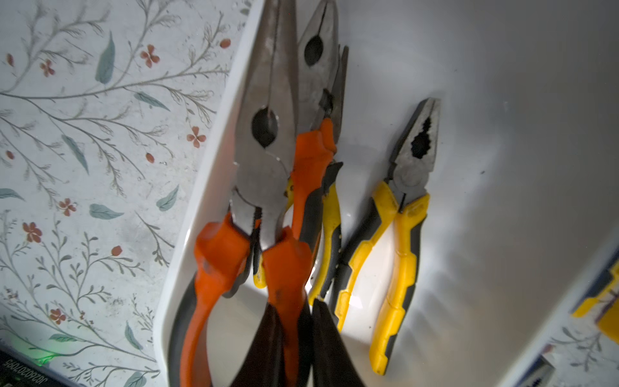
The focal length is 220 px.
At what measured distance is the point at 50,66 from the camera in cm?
16.5

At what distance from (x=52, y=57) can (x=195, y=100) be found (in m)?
0.117

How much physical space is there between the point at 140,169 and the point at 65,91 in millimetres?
79

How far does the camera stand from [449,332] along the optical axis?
13.0 centimetres

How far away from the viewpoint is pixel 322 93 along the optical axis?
0.341ft

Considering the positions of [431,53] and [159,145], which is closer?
[431,53]

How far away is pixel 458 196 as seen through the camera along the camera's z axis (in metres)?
0.147

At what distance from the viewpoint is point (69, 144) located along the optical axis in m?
0.173

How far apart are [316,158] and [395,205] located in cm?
6.3

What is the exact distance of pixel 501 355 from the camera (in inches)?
3.93

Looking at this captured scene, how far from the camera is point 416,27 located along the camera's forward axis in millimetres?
134

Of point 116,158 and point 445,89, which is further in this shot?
point 116,158

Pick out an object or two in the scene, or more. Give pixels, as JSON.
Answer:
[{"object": "long-nosed pliers", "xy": [264, 134]}]

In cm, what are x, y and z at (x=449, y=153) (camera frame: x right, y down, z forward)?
(9.9, -2.2, 14.3)

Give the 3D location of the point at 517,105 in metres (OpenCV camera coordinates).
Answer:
(0.136, -0.048, 0.135)

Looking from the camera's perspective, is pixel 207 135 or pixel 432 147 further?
pixel 207 135

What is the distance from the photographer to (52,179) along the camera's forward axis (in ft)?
0.590

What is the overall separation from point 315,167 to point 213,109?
0.095 meters
